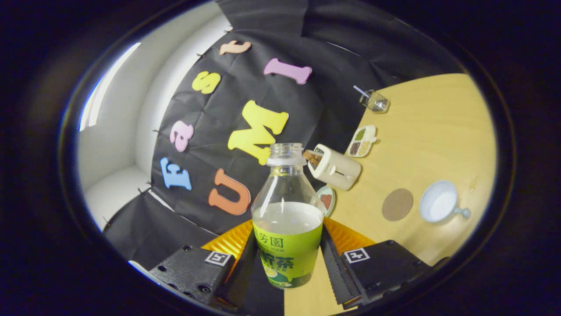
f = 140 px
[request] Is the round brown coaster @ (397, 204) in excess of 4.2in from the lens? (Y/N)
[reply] Y
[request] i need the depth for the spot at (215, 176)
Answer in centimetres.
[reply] 79.6
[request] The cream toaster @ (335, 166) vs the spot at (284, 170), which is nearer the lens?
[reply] spot at (284, 170)
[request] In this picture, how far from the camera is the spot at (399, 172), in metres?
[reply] 0.310
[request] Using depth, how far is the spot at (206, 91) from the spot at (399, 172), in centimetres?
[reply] 109.5
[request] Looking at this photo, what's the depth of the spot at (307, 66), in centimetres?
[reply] 63.9
